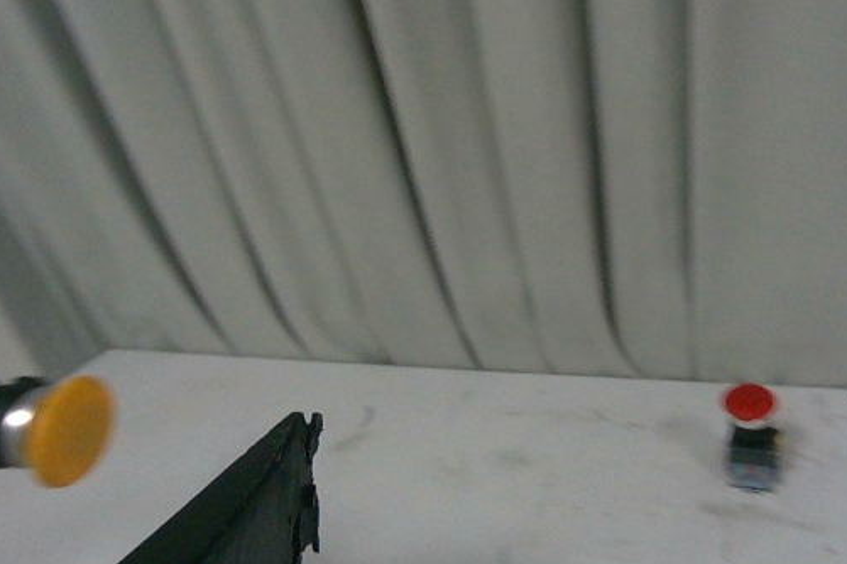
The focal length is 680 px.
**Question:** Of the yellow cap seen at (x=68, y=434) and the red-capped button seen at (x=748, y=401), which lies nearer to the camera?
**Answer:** The yellow cap is nearer.

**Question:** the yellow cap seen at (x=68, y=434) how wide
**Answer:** Approximately 1.0in.

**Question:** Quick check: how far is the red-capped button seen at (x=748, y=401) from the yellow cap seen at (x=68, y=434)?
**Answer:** About 16.5in.

